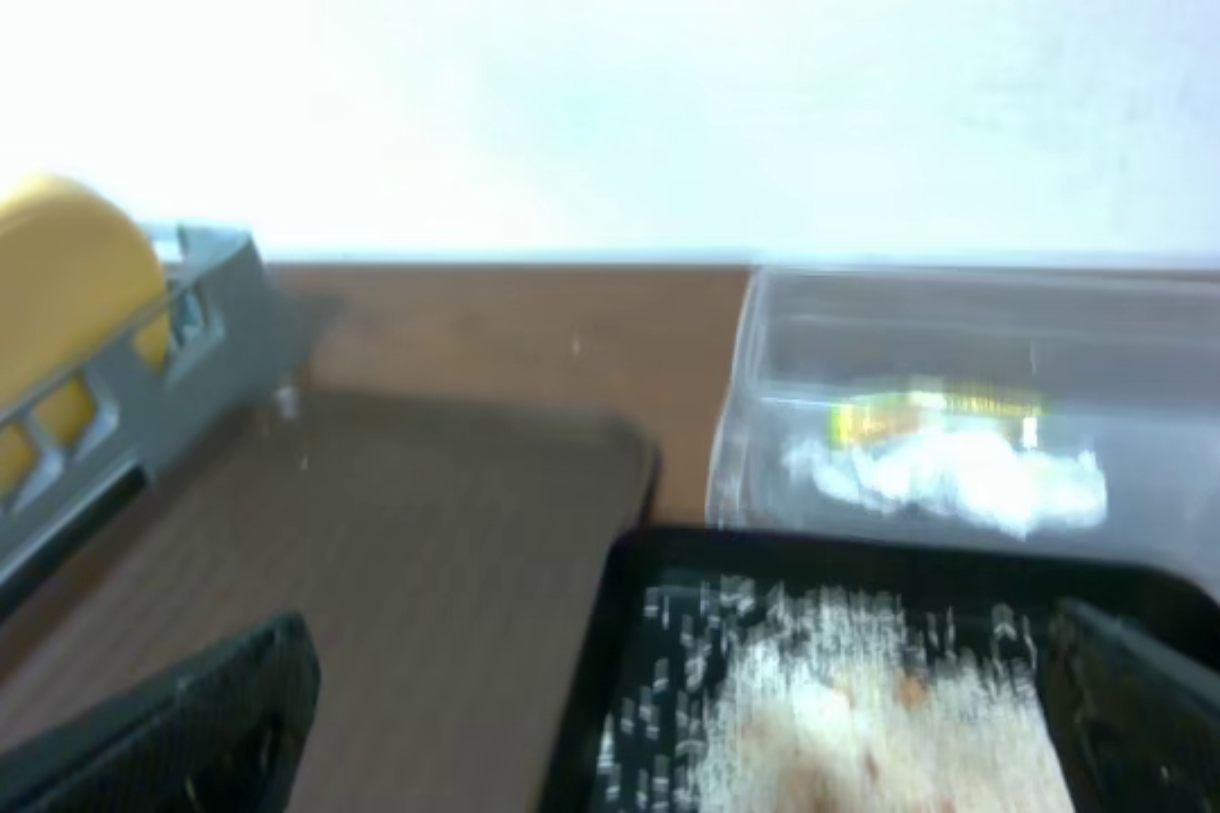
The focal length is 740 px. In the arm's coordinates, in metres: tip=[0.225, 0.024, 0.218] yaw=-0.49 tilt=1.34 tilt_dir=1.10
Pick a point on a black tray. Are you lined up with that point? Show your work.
Black tray: at (665, 561)
Spot straight below the gripper: below the picture
Offset right in the picture: about -0.014 m
Offset up in the picture: about 0.194 m
Picture right, in the arm's axes = (cos(yaw), sin(yaw)) = (cos(-0.49), sin(-0.49)) = (0.882, -0.471)
Picture up, in the arm's axes = (-sin(yaw), cos(yaw)) = (0.471, 0.882)
Move = offset right * picture right + offset up * picture up = -0.014 * (0.882, -0.471) + 0.194 * (0.471, 0.882) = (0.079, 0.178) m
Target = tip + move = (0.225, 0.024) + (0.079, 0.178) = (0.304, 0.202) m
Distance to move = sqrt(0.079^2 + 0.178^2) = 0.195 m
Lined up (within 0.02 m)? 0.195 >= 0.02, so no
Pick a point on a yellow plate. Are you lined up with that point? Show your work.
Yellow plate: at (53, 269)
Spot straight below the gripper: below the picture
Offset right in the picture: about -0.330 m
Offset up in the picture: about 0.291 m
Picture right, in the arm's axes = (cos(yaw), sin(yaw)) = (cos(-0.49), sin(-0.49)) = (0.882, -0.471)
Picture up, in the arm's axes = (-sin(yaw), cos(yaw)) = (0.471, 0.882)
Move = offset right * picture right + offset up * picture up = -0.330 * (0.882, -0.471) + 0.291 * (0.471, 0.882) = (-0.154, 0.412) m
Target = tip + move = (0.225, 0.024) + (-0.154, 0.412) = (0.071, 0.436) m
Distance to move = sqrt((-0.154)^2 + 0.412^2) = 0.440 m
Lined up (within 0.02 m)? 0.440 >= 0.02, so no
